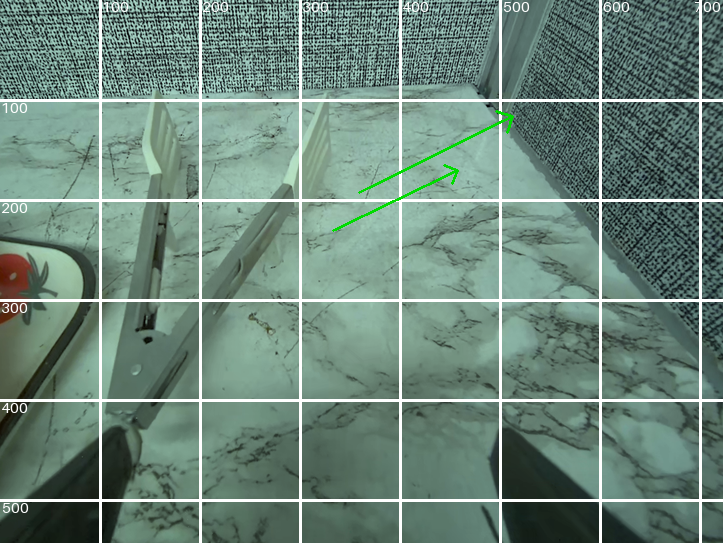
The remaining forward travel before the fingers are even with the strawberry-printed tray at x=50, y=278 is 127 mm.
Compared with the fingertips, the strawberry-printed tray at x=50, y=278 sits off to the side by 156 mm to the left.
